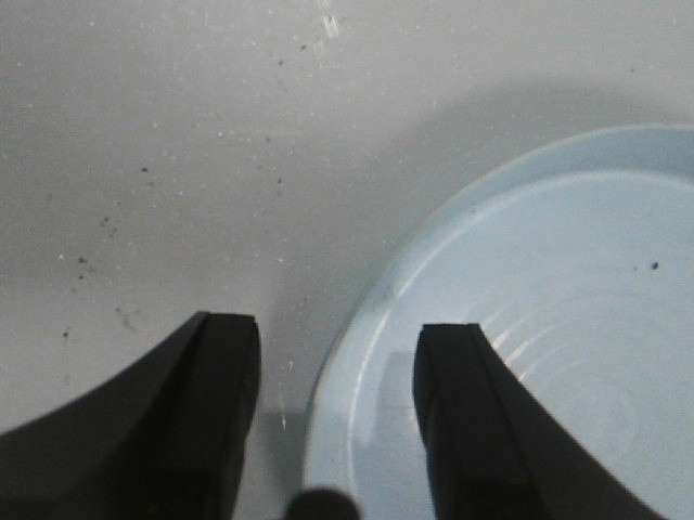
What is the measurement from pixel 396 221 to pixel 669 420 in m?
0.112

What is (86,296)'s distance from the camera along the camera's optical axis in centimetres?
14.3

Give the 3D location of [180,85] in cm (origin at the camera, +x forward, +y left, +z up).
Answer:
(13.9, 4.3, 3.9)

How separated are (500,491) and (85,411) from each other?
5.8 centimetres

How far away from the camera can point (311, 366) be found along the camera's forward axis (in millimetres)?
154

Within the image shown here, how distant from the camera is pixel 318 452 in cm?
15.7

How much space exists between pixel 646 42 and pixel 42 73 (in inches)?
6.46

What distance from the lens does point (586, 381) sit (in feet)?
0.545

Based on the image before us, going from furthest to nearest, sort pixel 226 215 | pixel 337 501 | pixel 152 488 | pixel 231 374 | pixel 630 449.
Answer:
pixel 630 449, pixel 226 215, pixel 337 501, pixel 231 374, pixel 152 488

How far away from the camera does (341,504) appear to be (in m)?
0.116

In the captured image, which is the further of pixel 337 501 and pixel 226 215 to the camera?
pixel 226 215

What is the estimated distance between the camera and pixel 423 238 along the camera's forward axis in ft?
0.502

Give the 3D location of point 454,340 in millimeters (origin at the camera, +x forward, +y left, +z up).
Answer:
(108, -22, -21)

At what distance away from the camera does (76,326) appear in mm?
143

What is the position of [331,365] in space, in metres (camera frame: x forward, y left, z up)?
(0.154, 0.005, -0.038)

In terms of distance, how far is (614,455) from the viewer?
0.171 metres

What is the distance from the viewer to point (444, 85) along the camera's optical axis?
0.148 meters

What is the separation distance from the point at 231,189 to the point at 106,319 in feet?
0.159

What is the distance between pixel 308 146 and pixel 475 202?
0.051 m

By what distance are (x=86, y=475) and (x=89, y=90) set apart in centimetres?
10.5

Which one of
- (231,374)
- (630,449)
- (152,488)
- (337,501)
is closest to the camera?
(152,488)

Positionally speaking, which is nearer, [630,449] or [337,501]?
[337,501]

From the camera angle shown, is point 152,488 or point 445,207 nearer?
point 152,488
